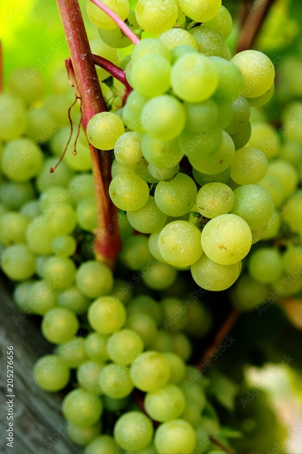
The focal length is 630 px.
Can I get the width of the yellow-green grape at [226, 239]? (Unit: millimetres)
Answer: 16 mm
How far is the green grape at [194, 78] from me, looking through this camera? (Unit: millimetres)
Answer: 173 mm
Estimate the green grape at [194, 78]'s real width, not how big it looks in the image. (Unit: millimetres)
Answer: 14 mm
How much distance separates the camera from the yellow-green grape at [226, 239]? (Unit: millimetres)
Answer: 194 mm
